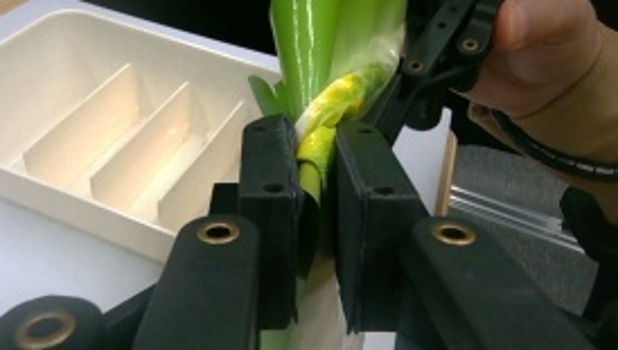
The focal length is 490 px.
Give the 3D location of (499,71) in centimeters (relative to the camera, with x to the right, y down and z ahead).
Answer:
(10.0, -5.5, 26.5)

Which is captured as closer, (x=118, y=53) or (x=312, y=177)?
(x=312, y=177)

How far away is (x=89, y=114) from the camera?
0.359 m

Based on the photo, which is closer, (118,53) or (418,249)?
(418,249)

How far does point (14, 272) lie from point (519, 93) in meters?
0.330

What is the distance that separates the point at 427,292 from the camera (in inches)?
2.77

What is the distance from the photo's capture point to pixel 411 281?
78 mm

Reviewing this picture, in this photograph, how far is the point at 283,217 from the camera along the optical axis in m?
0.082

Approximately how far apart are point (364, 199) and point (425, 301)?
19mm

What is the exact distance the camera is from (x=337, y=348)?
110 mm

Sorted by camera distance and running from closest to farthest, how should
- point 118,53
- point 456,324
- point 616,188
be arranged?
point 456,324
point 616,188
point 118,53

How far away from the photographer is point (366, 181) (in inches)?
3.42

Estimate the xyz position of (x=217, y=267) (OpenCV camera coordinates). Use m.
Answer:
(-0.013, 0.013, 0.068)

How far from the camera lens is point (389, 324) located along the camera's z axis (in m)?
0.089

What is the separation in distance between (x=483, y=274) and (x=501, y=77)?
0.741ft

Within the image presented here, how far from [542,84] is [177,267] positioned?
0.828 feet

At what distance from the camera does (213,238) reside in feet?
0.250

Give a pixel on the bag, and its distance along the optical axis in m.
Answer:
(341, 12), 0.135 m
